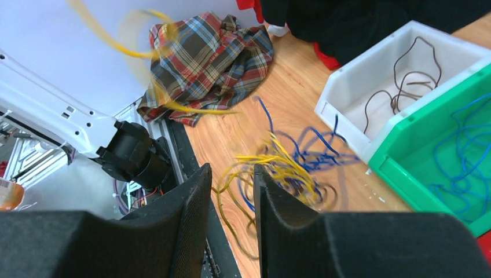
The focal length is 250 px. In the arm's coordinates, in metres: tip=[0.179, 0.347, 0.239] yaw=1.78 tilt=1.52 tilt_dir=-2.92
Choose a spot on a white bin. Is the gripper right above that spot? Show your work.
White bin: pixel (365, 76)
Spot straight below the gripper: (308, 253)
Error right in the image ≈ 0.134 m
Error up in the image ≈ 0.228 m
Image right, in the arm's axes = (cos(yaw), sin(yaw)) = (cos(1.78), sin(1.78)) = (-0.208, 0.978)
Image up, in the arm's axes = (-sin(yaw), cos(yaw)) = (-0.978, -0.208)
Move = error right * image right + error up * image up = 0.134 * (-0.208, 0.978) + 0.228 * (-0.978, -0.208) = (-0.251, 0.084) m
Target = tip + move = (0.179, 0.347) + (-0.251, 0.084) = (-0.072, 0.431) m
Distance to move = sqrt((-0.251)^2 + 0.084^2) = 0.265 m
Lined up (within 0.02 m)? 0.265 >= 0.02, so no
